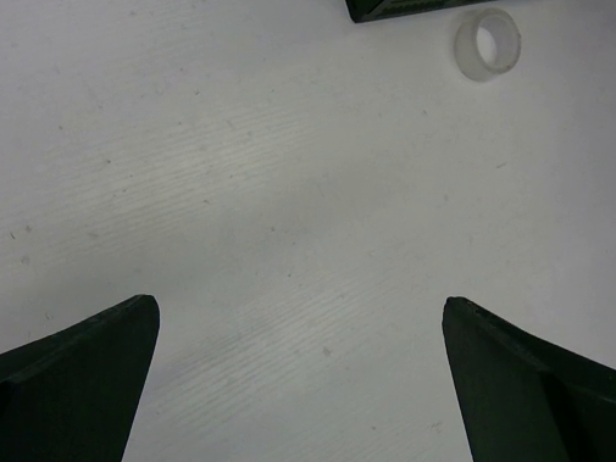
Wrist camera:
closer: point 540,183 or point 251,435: point 251,435
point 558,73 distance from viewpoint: 16 inches
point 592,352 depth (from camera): 16 inches
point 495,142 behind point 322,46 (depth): 2 inches
